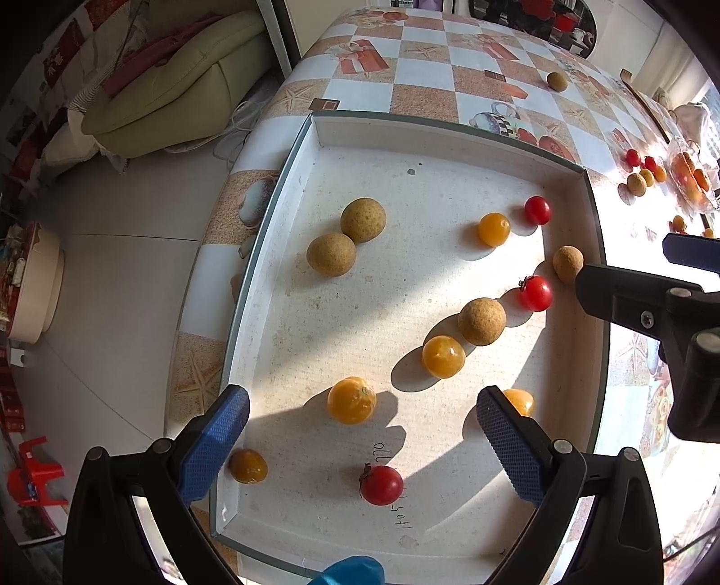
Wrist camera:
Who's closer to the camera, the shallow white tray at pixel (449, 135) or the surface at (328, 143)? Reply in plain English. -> The nearer one is the shallow white tray at pixel (449, 135).
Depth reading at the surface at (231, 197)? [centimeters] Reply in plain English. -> It's roughly 18.5 cm from the lens.
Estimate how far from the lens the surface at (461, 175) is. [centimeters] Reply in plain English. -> I'd estimate 17.5 cm.
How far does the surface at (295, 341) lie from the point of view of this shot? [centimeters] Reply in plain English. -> Looks like 15.9 cm.
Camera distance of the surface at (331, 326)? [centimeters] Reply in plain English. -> It's roughly 15.9 cm from the lens.
